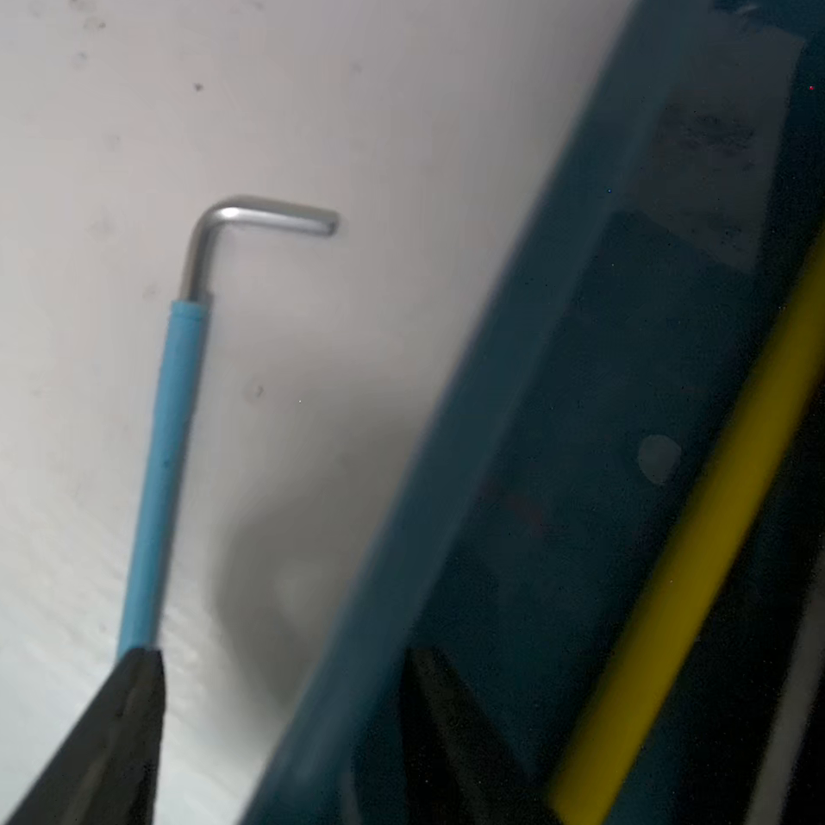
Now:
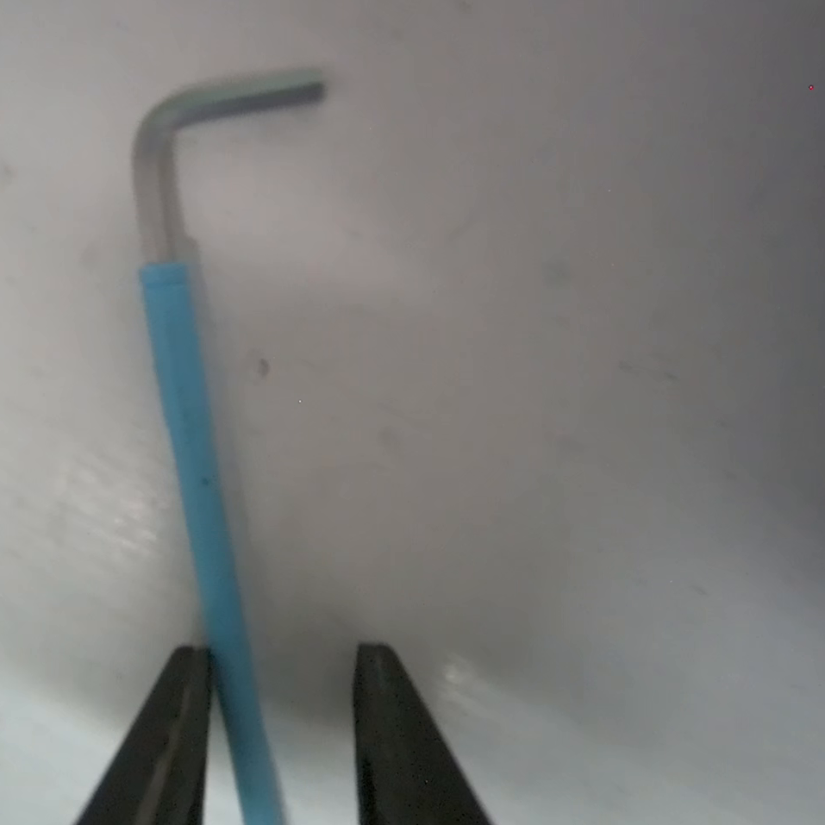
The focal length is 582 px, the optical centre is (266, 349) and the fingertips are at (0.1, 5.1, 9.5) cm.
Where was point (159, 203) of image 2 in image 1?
[194, 262]
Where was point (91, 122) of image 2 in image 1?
[172, 207]
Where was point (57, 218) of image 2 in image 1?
[131, 263]
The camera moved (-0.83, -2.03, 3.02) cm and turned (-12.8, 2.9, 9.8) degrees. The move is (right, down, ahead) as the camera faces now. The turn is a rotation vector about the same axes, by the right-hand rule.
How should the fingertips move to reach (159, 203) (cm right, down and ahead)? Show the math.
Same point in image 1: (194, 262)
Lens distortion: small
With the camera's turn undone = (194, 262) rotated by (12.8, -2.9, -9.8) degrees = (132, 139)
Parallax in y = 139 - 203 = -64 px
Pixels from centre = 139 - 349 = -210 px
Depth = (focal length * move down - pixels from centre * move ahead) / parallax = (582 * (-2.03) - (-210) * 3.02) / (-64) = (-1181.46 - (-634.2)) / (-64) = -547.26 / (-64) = 8.6 cm
Right of the camera = (x - centre x) * depth / focal length = (159 - 266) * 8.6 / 582 = -1.6 cm
Down from the camera = (y - centre y) * depth / focal length = (203 - 349) * 8.6 / 582 = -2.2 cm
From the fingertips = (right, down, depth) - fingertips = (-1.6, -2.2, 8.6) - (0.1, 5.1, 9.5) = (-1.7, -7.3, -0.9) cm
Would closing now pinch that exact spot? no
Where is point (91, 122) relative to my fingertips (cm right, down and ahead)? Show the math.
Same point in image 1: (172, 207)
Lens distortion: small
With the camera's turn undone = (172, 207) rotated by (12.8, -2.9, -9.8) degrees = (96, 80)
Parallax in y = 80 - 122 = -42 px
Pixels from centre = 80 - 349 = -269 px
Depth = (focal length * move down - pixels from centre * move ahead) / parallax = (582 * (-2.03) - (-269) * 3.02) / (-42) = (-1181.46 - (-812.38)) / (-42) = -369.08 / (-42) = 8.8 cm
Right of the camera ≈ -2.6 cm
Down from the camera ≈ -3.2 cm
From the fingertips = (right, down, depth) - fingertips = (-2.6, -3.2, 8.8) - (0.1, 5.1, 9.5) = (-2.7, -8.3, -0.7) cm
Would closing now pinch that exact spot? no
